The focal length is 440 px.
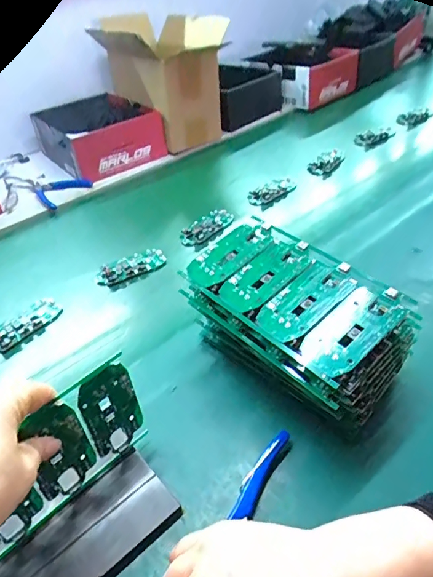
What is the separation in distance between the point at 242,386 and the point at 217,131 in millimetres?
611

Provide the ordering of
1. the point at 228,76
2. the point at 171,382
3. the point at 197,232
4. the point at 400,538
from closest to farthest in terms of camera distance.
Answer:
the point at 400,538
the point at 171,382
the point at 197,232
the point at 228,76

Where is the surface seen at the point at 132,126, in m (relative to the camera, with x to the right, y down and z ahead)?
(-0.154, -0.298, 0.805)

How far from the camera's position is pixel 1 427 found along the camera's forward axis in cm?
24.2

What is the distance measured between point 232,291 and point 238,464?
0.152m

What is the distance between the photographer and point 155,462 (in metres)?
0.384

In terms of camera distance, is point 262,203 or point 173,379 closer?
point 173,379

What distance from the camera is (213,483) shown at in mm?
366

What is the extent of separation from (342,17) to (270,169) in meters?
0.410

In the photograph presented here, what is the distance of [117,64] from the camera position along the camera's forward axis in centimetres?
84.5

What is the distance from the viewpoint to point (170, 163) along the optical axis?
872 mm

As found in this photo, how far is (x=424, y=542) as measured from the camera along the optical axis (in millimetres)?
261

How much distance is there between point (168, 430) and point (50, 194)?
53.3 cm

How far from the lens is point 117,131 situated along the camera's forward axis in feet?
2.565

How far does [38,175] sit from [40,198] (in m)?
0.129

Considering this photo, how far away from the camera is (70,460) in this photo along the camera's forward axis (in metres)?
0.340

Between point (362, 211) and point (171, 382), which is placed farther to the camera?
point (362, 211)

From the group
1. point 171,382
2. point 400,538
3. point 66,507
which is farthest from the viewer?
point 171,382

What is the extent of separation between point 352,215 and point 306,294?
33.1 cm

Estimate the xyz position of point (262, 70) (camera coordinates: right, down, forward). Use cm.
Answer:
(10.1, -48.2, 96.8)

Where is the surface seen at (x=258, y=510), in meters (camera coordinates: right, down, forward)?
(0.034, 0.178, 0.352)

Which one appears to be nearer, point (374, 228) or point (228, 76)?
point (374, 228)

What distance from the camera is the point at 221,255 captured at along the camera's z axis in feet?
1.437
